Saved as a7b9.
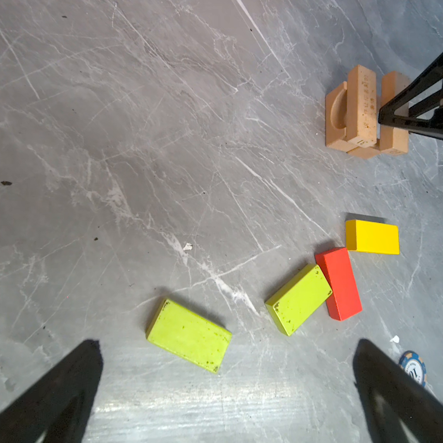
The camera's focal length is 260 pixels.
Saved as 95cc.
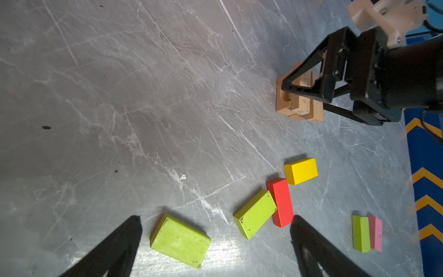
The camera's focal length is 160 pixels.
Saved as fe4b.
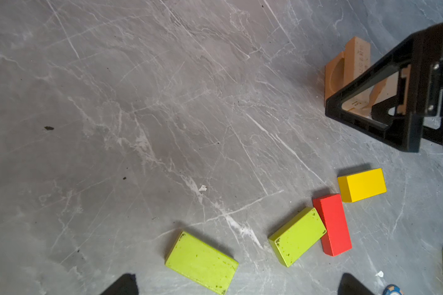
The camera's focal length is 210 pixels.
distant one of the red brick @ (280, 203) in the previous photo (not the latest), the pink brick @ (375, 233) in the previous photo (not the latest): The pink brick.
